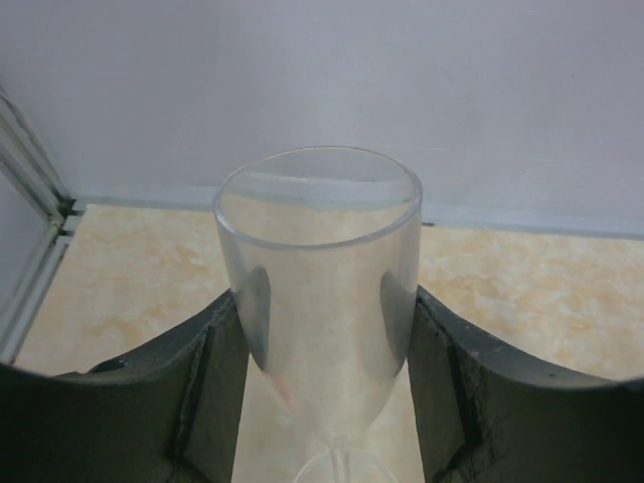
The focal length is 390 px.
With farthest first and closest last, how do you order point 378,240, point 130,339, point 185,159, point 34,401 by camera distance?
point 185,159, point 130,339, point 378,240, point 34,401

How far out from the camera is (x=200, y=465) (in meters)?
0.09

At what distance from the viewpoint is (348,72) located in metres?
0.36

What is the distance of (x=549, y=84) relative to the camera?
0.36 metres

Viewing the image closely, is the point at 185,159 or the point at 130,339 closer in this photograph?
the point at 130,339

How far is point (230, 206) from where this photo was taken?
0.400 ft

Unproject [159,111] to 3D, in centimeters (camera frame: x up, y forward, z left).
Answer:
(13.2, 39.4, 16.9)

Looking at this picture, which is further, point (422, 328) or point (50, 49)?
point (50, 49)

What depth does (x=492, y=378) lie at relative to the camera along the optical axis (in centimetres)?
6.5

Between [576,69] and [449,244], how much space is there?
21.1 cm

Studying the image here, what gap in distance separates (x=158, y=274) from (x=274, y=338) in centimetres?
34.4

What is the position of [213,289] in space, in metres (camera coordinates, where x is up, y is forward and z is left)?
(-0.049, 0.411, 0.119)

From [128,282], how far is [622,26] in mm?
500

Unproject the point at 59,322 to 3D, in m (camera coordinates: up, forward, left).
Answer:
(-0.078, 0.380, 0.261)

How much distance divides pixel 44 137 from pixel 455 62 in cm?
42.9

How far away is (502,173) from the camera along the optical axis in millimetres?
454

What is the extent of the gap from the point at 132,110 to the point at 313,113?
7.19 inches

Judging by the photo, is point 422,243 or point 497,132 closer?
point 497,132

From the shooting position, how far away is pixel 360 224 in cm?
14.4

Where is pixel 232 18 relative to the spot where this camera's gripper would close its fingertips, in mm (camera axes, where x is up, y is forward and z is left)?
(201, 168, 78)

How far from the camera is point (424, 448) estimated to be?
11.2cm

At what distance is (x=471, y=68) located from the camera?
0.35 m

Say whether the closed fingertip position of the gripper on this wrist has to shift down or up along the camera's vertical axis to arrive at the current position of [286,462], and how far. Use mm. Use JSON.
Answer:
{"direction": "down", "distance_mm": 166}

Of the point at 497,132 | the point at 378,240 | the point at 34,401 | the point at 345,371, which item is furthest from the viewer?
the point at 497,132

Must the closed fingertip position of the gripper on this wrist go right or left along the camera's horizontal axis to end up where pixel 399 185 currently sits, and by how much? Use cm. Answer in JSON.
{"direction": "right", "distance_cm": 2.4}

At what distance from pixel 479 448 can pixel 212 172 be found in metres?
0.44

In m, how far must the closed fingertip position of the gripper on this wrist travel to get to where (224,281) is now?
0.29
